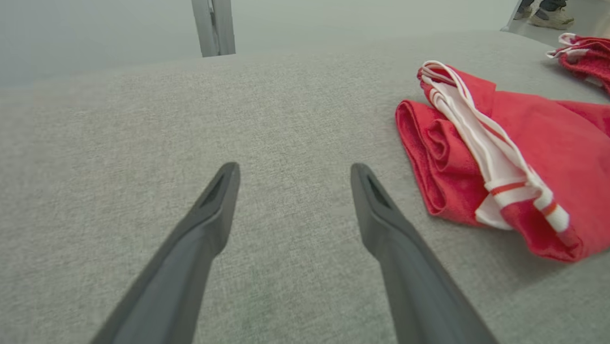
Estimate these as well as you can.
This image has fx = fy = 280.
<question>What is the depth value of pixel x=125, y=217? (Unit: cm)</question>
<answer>Looking through the camera, pixel x=125, y=217 is about 15.4 cm away.</answer>
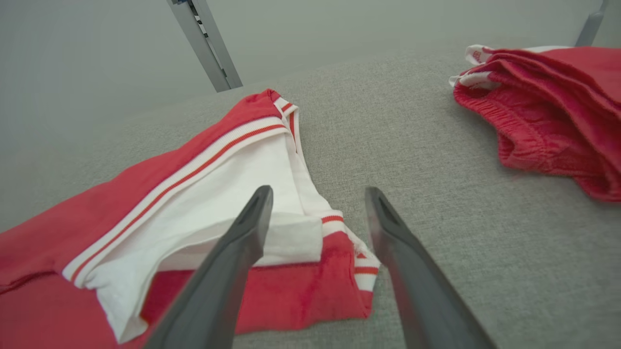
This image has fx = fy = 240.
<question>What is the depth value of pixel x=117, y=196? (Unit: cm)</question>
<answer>Looking through the camera, pixel x=117, y=196 is about 17.4 cm away.</answer>
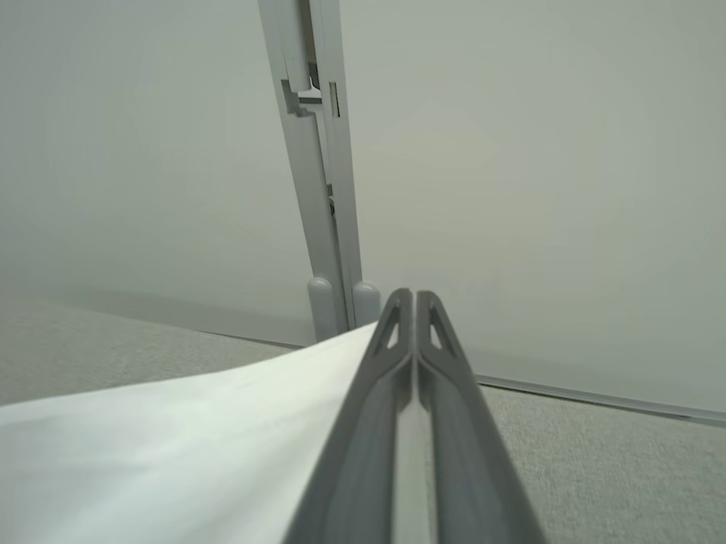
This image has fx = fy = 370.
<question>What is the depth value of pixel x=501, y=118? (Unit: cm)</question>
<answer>Looking through the camera, pixel x=501, y=118 is about 35.9 cm away.</answer>
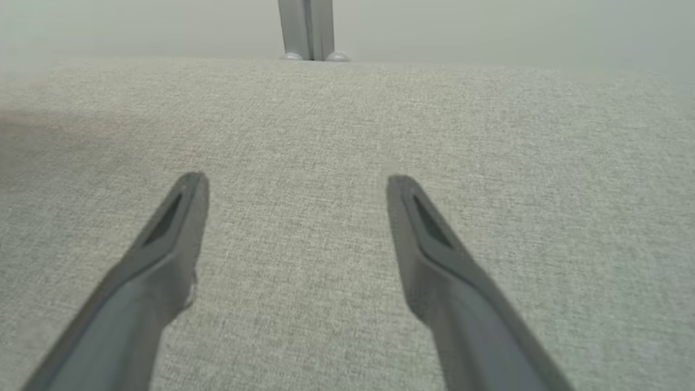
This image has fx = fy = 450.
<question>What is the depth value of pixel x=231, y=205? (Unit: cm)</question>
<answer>Looking through the camera, pixel x=231, y=205 is about 21.8 cm away.</answer>
